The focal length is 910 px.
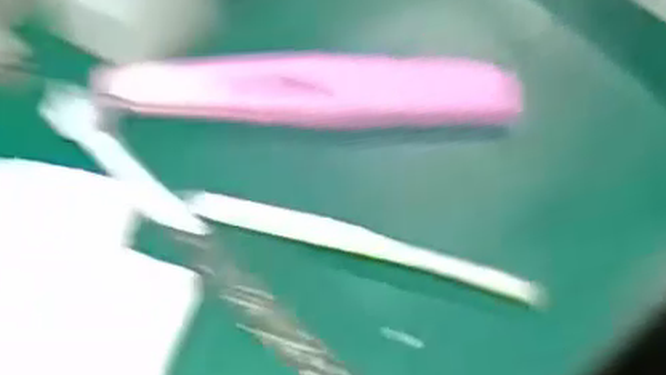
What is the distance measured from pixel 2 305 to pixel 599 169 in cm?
29.3

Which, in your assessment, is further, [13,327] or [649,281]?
[649,281]

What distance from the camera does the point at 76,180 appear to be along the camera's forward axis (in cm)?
37.0

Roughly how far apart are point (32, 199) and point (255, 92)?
0.107 m

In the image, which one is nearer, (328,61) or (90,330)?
(90,330)

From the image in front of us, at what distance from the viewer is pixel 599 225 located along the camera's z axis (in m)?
0.463

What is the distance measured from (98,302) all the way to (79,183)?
0.055 metres

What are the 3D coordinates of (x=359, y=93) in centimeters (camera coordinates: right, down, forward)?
(1.2, -4.2, 40.5)

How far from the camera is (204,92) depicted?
0.399 metres

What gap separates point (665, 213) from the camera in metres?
0.444

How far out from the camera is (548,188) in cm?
47.9

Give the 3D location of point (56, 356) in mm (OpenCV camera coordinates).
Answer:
(-103, 63, 331)

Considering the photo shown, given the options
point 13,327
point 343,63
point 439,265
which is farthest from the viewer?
point 343,63

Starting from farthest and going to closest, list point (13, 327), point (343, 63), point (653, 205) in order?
point (653, 205) → point (343, 63) → point (13, 327)

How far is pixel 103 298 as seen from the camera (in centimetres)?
34.3

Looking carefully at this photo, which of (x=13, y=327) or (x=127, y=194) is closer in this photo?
(x=13, y=327)

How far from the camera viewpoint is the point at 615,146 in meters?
0.458

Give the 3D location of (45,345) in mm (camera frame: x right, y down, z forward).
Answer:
(-107, 59, 333)

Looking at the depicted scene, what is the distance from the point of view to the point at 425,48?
0.484 metres

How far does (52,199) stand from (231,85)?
0.308 ft

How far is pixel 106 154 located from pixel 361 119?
0.372ft

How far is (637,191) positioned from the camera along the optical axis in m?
0.453

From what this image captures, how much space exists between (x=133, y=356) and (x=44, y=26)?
171mm
